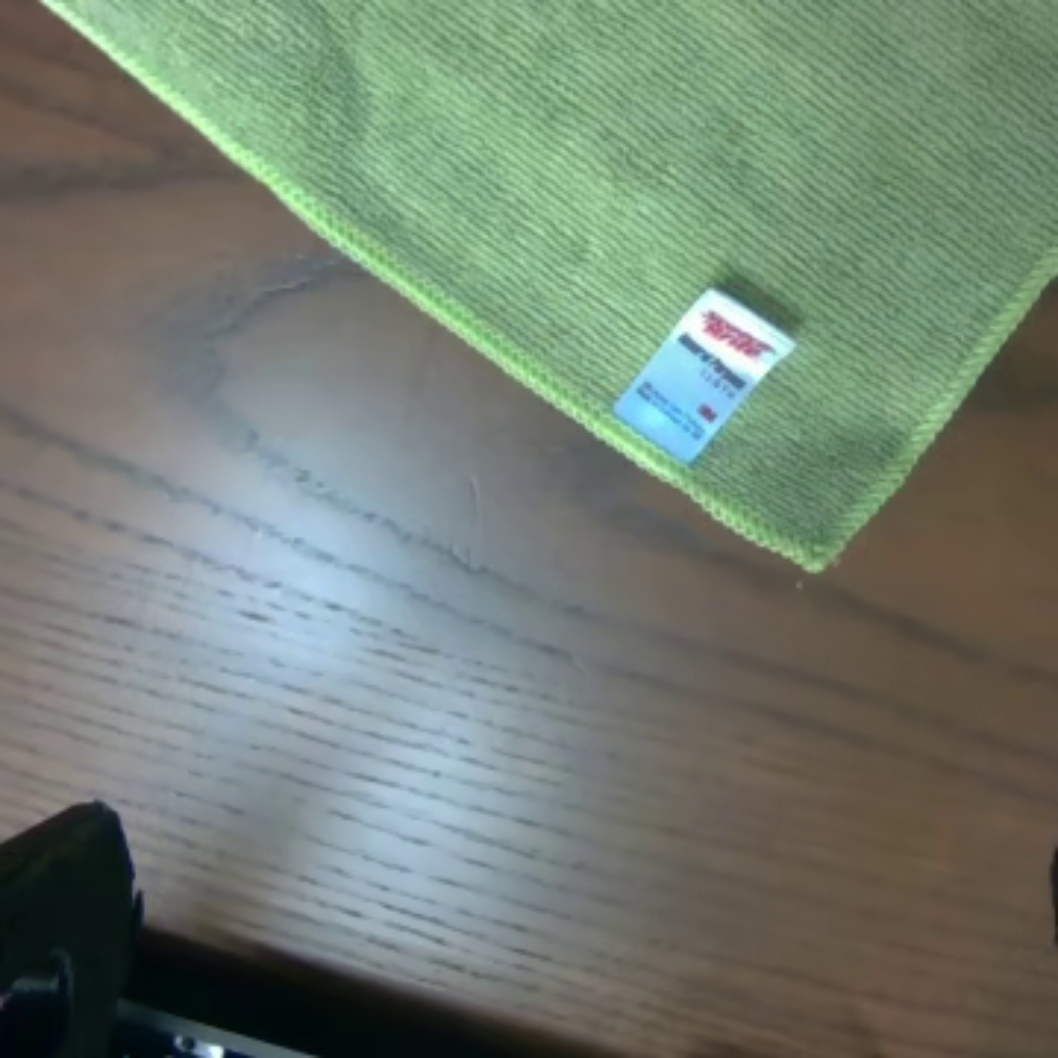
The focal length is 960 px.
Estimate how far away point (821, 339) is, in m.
0.202
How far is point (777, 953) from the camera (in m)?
0.244
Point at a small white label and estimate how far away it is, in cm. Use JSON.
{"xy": [721, 351], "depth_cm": 20.4}
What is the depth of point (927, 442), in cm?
20.4
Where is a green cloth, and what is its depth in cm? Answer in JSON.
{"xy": [571, 160], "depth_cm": 19.9}
